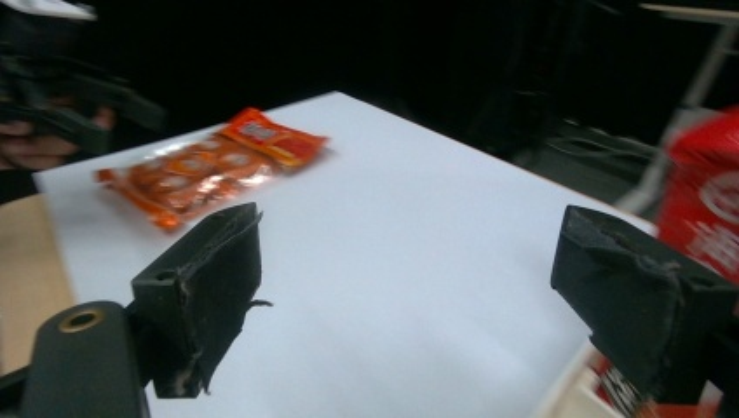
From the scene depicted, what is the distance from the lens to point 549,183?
48.2 centimetres

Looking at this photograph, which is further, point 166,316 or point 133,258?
point 133,258

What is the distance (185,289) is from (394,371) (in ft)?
0.795

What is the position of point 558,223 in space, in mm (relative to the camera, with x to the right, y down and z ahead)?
(209, 17, 416)

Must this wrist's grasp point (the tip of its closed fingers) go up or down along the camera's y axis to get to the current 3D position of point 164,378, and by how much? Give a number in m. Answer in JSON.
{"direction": "down", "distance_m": 0.023}

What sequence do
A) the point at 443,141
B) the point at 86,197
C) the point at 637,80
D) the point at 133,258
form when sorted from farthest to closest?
the point at 637,80 → the point at 443,141 → the point at 86,197 → the point at 133,258

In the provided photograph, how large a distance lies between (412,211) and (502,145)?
143.0 cm

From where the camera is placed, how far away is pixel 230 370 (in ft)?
0.906

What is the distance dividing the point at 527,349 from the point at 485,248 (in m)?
0.115

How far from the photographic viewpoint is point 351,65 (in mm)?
1573

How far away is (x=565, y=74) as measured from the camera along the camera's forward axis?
147.2 cm

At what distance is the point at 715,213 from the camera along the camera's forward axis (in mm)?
169

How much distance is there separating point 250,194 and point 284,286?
0.535 ft

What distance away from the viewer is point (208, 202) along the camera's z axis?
437 millimetres

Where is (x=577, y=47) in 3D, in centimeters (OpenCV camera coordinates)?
(77.1, -59.2, 138.7)

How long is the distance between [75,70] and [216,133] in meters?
0.226

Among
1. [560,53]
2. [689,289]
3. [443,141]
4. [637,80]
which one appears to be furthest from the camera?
[637,80]

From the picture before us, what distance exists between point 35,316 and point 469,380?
380 mm

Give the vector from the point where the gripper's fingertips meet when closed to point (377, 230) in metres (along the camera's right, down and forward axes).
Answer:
(0.001, 0.017, 0.294)

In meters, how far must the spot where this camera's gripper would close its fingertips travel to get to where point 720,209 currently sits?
0.158

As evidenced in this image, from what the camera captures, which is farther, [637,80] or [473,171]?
[637,80]

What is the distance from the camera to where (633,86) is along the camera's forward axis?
179.6 centimetres

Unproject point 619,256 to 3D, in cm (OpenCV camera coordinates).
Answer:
(4.9, 0.9, 7.3)

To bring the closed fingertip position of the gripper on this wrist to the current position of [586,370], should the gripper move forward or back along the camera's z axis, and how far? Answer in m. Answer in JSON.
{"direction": "forward", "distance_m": 0.119}

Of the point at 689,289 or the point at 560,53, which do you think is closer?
the point at 689,289

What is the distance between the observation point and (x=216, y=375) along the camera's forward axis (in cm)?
27.3

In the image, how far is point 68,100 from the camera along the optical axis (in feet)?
1.162
